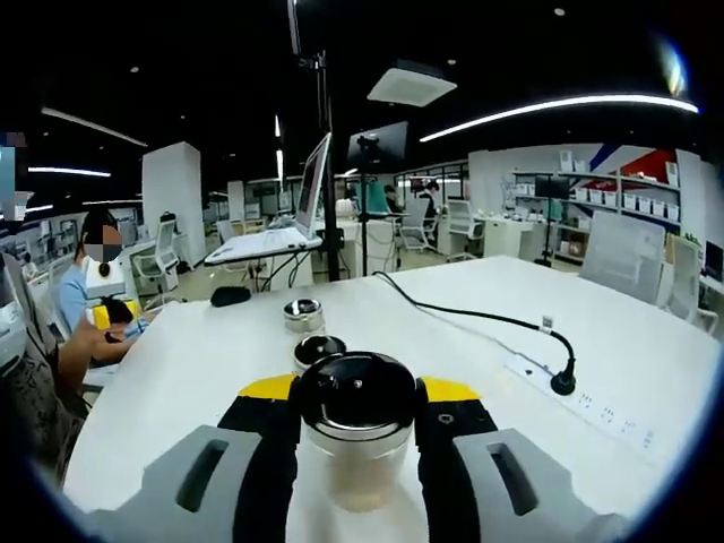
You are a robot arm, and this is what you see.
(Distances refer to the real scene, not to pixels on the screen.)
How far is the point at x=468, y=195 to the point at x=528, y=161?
around 1.642 m
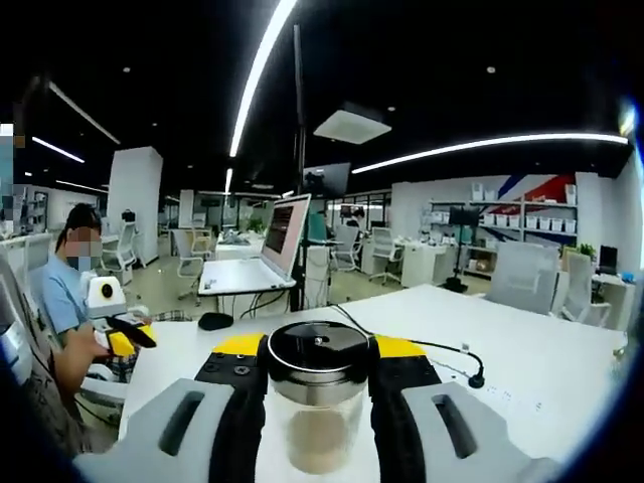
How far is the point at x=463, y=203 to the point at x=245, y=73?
around 5.027 m
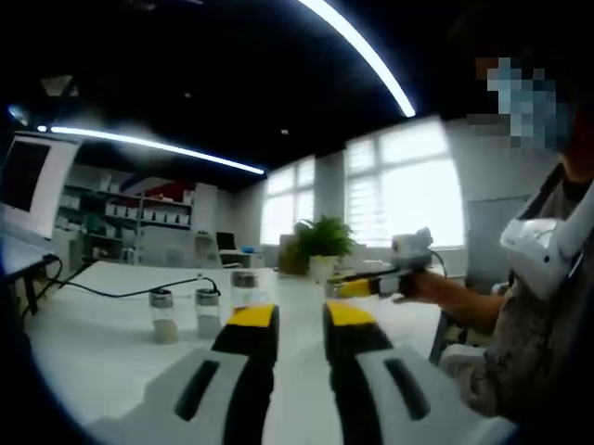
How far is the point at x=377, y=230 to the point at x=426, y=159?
around 1.202 m
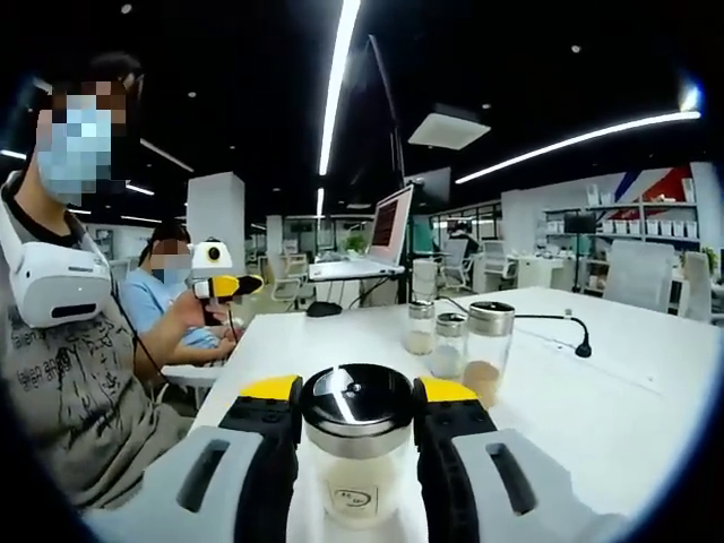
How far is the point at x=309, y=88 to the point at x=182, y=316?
around 2.838 m
